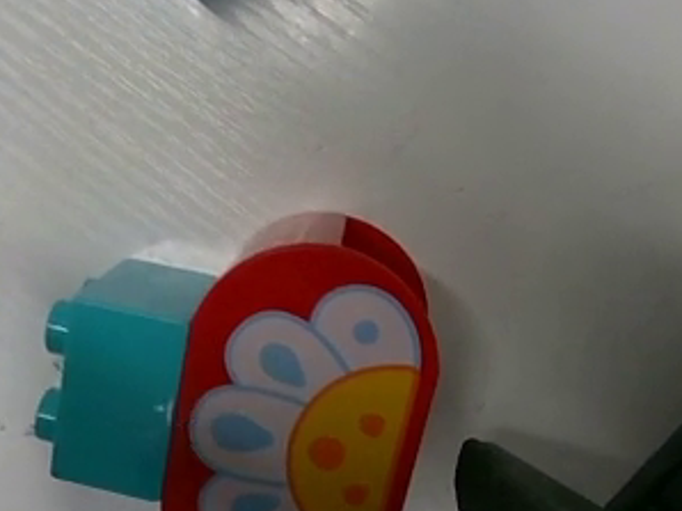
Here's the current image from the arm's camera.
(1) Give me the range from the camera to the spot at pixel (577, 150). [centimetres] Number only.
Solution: 15.8
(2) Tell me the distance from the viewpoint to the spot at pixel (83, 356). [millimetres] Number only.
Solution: 136
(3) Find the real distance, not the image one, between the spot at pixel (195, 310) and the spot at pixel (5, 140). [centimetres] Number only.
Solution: 5.3
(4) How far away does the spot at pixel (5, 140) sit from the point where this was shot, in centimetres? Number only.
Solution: 16.2
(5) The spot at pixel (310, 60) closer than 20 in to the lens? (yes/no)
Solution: yes
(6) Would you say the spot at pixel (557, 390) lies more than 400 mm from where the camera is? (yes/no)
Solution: no
